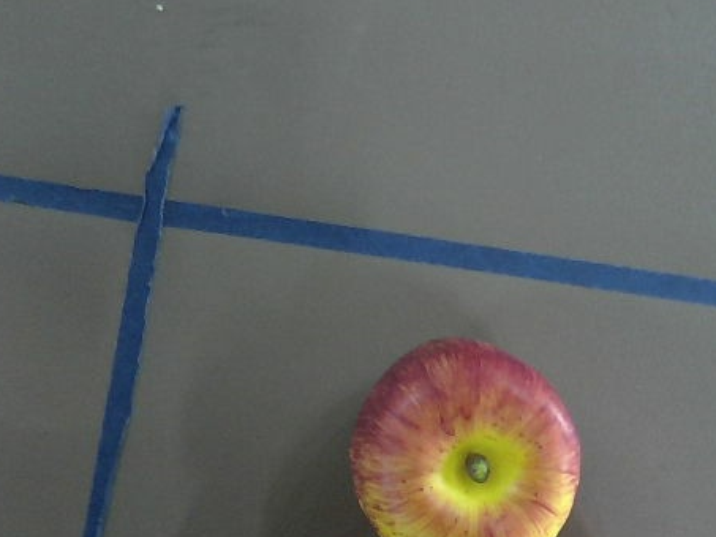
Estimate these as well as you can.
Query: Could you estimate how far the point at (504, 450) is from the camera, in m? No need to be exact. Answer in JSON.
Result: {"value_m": 0.21}
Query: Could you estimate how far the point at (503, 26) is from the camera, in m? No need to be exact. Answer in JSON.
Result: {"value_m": 0.28}
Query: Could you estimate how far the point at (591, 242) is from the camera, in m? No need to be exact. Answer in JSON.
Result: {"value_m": 0.27}
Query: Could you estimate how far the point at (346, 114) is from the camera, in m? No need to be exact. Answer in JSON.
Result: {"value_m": 0.28}
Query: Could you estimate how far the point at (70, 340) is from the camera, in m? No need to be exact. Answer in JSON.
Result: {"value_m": 0.27}
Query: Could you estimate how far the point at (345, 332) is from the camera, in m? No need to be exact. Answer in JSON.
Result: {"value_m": 0.27}
